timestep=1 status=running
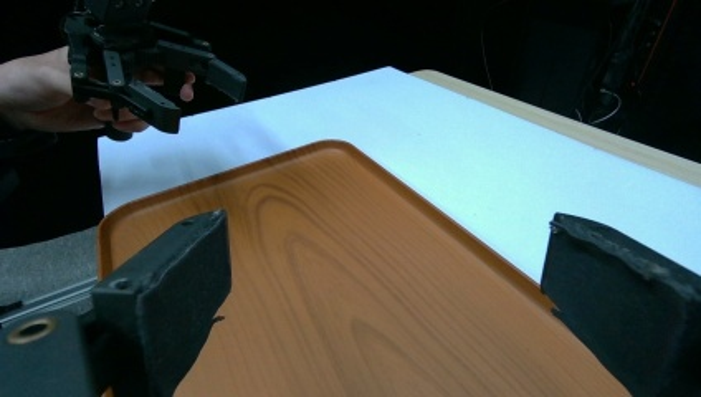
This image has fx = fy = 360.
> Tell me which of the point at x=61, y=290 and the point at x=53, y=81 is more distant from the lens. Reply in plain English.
The farther one is the point at x=61, y=290.
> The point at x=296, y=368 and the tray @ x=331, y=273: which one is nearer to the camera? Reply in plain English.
The point at x=296, y=368, it seems.
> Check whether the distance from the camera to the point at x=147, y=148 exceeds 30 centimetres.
Yes.
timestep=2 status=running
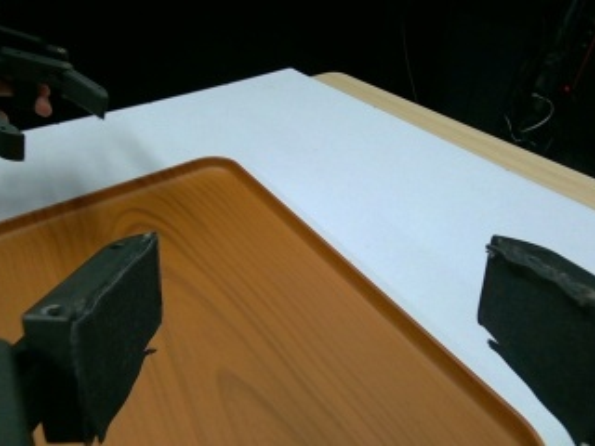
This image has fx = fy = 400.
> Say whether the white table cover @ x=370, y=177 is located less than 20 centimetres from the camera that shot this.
No.
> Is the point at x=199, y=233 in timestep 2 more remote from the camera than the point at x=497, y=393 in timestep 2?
Yes.
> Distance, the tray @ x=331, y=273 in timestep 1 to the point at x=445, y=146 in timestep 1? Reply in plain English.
23.1 centimetres or so.
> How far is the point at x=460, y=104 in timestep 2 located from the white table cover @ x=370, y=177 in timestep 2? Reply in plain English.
Somewhere around 120.9 centimetres.
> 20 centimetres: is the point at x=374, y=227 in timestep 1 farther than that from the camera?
Yes.
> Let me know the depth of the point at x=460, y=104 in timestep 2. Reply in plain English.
Around 144.9 centimetres.
